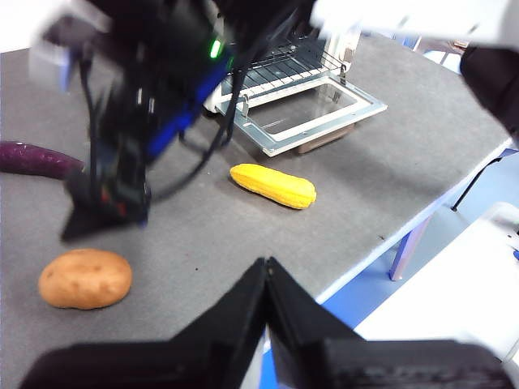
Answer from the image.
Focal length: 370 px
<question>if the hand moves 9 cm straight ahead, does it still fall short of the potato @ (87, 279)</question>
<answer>yes</answer>
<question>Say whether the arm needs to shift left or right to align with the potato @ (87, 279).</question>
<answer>left</answer>
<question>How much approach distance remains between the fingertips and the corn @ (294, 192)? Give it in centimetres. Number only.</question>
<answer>38.6</answer>
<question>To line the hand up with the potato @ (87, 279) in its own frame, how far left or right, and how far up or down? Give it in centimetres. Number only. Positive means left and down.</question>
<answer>18.5, 14.5</answer>
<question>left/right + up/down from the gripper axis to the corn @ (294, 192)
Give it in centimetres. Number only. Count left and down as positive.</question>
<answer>-4.1, 10.8</answer>
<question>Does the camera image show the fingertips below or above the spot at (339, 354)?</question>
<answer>above</answer>
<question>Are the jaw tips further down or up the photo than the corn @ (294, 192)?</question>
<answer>down</answer>
